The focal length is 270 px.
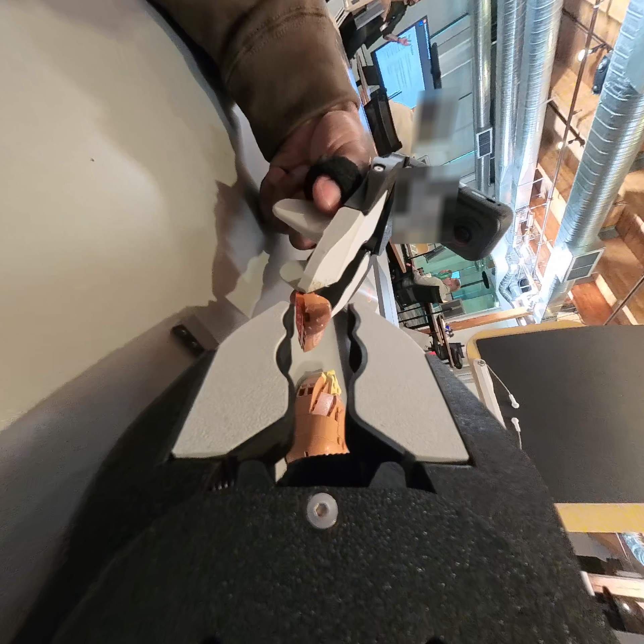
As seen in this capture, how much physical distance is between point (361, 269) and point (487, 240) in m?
0.095

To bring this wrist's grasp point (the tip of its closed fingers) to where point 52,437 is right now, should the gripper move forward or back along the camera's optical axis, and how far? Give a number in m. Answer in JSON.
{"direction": "back", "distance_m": 0.055}

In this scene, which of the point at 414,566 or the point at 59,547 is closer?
the point at 414,566

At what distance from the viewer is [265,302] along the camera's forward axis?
21.6 centimetres

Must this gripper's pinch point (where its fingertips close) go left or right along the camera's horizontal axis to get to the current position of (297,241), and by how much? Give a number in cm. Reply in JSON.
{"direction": "left", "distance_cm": 2.0}

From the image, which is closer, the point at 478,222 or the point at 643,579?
the point at 478,222

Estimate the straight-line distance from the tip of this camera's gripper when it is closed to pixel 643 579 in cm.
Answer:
666.4

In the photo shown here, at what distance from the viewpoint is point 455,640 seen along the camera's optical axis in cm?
3.7

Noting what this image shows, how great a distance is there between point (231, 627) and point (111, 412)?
0.321 ft

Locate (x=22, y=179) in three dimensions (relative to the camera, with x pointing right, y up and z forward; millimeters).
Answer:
(-110, 52, 99)

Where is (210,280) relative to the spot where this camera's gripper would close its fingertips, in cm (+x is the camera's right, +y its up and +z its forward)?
(-7.0, 1.8, 2.6)

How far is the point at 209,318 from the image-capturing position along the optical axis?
0.161 m

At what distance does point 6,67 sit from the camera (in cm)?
10.4

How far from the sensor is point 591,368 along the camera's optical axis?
49.5 cm

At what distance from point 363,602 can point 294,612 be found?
0.033 ft

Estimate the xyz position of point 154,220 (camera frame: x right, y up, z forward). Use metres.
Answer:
(-0.090, 0.054, 0.145)

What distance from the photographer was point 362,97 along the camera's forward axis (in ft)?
11.857

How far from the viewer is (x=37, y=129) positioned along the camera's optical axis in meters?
0.108

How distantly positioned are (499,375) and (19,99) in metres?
0.648

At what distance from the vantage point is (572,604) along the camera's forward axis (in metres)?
0.043

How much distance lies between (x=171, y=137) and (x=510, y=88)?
6137mm

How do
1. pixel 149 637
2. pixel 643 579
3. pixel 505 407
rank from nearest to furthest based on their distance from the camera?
pixel 149 637 < pixel 505 407 < pixel 643 579

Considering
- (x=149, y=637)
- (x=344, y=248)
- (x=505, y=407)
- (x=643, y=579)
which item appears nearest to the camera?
(x=149, y=637)

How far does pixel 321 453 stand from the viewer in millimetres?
182

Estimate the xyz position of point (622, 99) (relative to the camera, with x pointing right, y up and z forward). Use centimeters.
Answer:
(236.0, 174.8, 212.3)

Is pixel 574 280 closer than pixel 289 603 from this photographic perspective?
No

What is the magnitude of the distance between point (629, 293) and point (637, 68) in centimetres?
238.5
